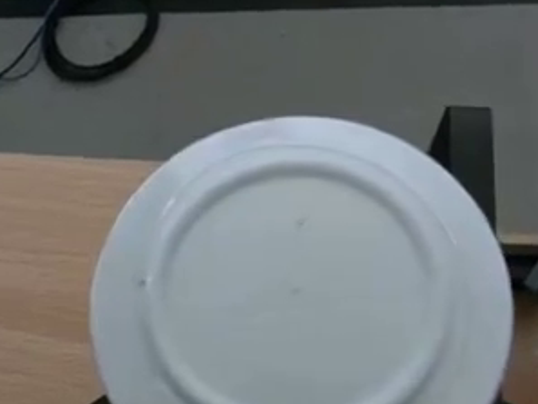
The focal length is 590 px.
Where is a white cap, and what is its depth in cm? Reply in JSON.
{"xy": [303, 307], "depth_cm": 6.7}
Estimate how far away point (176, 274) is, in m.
0.07
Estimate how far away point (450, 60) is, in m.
1.35
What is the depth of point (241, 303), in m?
0.07
